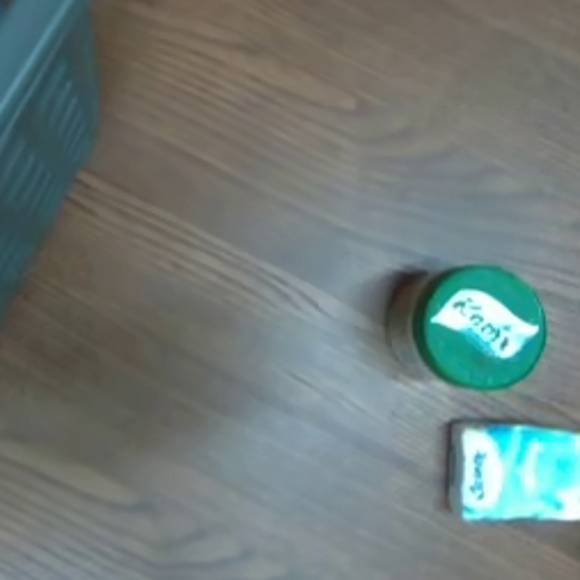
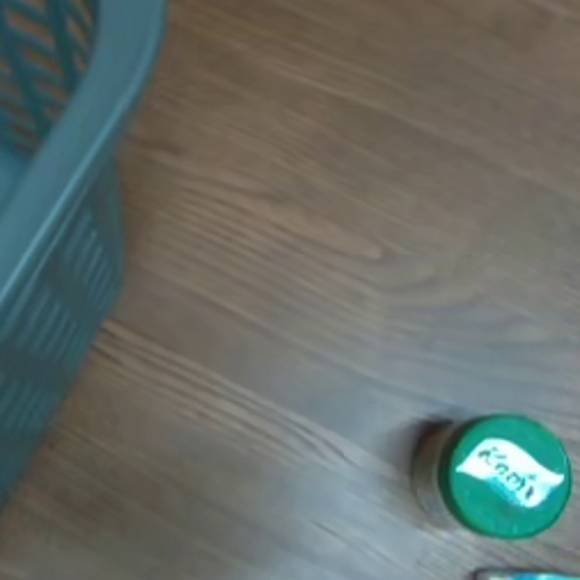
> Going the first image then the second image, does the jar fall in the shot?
yes
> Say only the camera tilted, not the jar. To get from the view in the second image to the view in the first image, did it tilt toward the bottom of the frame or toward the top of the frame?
toward the bottom of the frame
